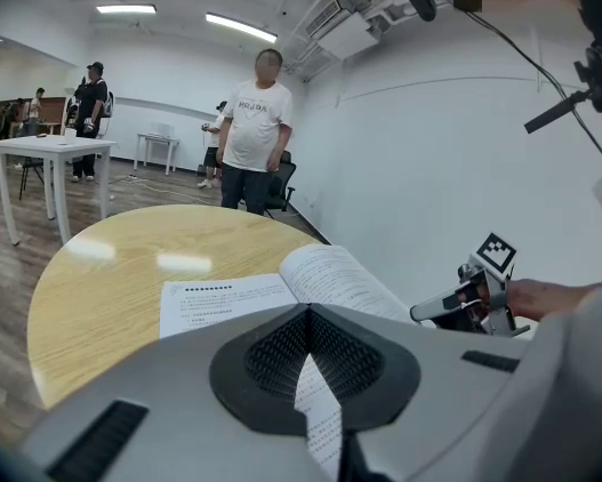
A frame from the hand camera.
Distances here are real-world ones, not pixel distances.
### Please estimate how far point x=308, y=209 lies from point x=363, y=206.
1.16 metres

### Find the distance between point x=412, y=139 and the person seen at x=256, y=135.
1.39 metres

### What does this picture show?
A wide-angle view from a gripper shows an open book on a round wooden table, with people standing in a white-walled room behind it.

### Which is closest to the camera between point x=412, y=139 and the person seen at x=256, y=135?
the person seen at x=256, y=135

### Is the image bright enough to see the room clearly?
Yes, the room is lit by ceiling lights, though the picture is a little soft.

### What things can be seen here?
There is an open book, a round wooden table, white tables, a black office chair, several people, ceiling lights and gripper parts.

